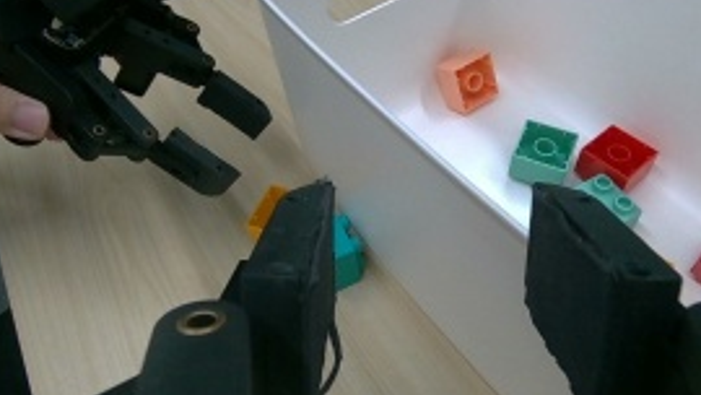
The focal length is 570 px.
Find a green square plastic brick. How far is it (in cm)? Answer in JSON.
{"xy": [546, 144], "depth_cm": 33.2}
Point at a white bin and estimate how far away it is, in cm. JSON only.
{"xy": [668, 27], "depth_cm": 28.8}
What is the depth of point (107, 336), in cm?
30.3
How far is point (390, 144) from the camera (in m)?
0.193
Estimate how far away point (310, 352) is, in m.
0.075
